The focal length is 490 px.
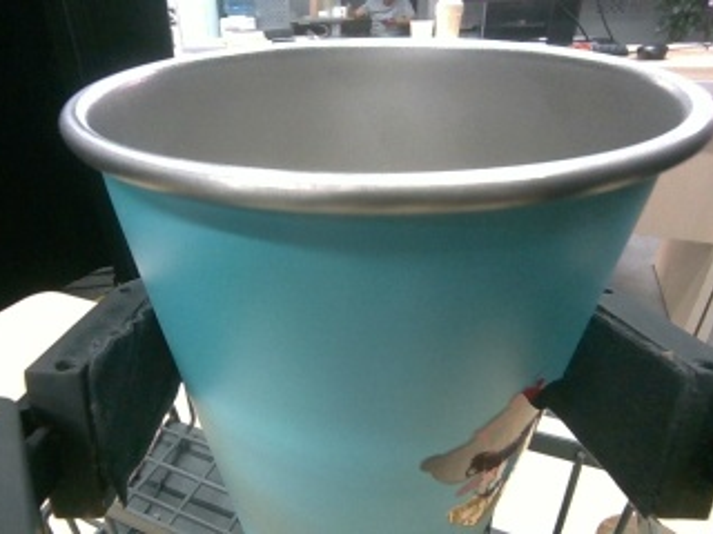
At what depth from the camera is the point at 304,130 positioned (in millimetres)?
117

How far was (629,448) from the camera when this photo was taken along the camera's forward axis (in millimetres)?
77

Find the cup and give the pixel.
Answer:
[388,279]

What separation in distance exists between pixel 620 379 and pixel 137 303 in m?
0.077

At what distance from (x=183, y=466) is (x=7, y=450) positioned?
23.6cm

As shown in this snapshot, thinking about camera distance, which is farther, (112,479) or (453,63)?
(453,63)

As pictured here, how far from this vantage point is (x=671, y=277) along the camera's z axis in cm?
157.9

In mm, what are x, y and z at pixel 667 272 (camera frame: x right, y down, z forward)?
(989, 18, 1635)

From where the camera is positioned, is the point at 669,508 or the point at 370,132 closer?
the point at 669,508

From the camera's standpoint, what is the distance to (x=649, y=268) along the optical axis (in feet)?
6.052

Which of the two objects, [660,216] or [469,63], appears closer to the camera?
[469,63]

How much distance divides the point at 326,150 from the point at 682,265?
168.9 centimetres

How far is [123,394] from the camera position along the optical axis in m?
0.070

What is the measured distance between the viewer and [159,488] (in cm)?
25.3

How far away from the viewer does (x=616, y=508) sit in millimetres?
285

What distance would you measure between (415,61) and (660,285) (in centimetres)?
185.8

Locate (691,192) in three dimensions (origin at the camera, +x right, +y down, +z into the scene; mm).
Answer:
(833, -186, 1280)

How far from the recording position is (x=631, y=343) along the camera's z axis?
0.075m
